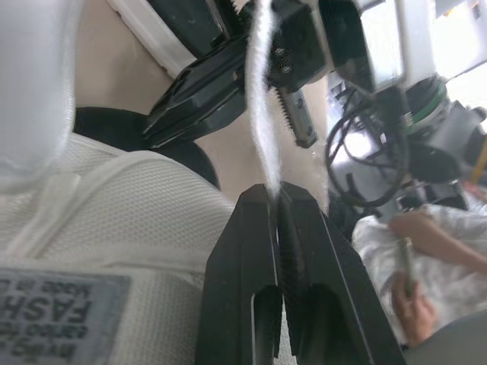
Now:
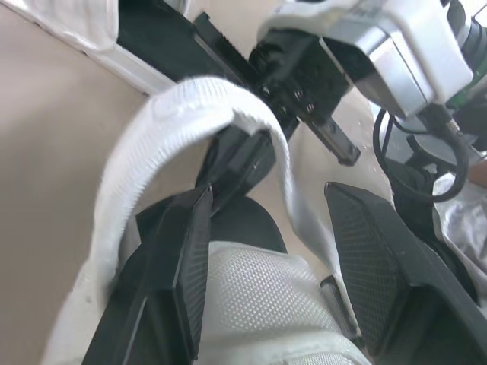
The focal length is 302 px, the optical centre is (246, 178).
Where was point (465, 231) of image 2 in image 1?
[372, 268]
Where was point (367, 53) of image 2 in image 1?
[358, 9]
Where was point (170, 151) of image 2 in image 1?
moved
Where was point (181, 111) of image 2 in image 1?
moved
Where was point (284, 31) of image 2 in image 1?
out of view
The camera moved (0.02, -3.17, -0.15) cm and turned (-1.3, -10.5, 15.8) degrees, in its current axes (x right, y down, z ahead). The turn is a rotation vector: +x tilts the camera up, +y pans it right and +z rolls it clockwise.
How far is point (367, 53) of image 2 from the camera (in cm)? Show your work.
Match in image 1: (358, 9)
Lens distortion: small
With the camera's turn undone = (358, 9) rotated by (1.3, 10.5, -15.8) degrees = (369, -48)
Parallax in y = -48 - 53 = -101 px
Pixels from centre = -48 - 178 = -226 px
Depth = (focal length · move down - pixels from centre · move ahead) / parallax = (302 · (-3.17) - (-226) · (-0.15)) / (-101) = (-957.34 - 33.9) / (-101) = -991.24 / (-101) = 9.8 cm
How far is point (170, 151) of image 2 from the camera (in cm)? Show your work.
Match in image 1: it moved, so can't triangulate
Depth by eye ≈ 6.8 cm
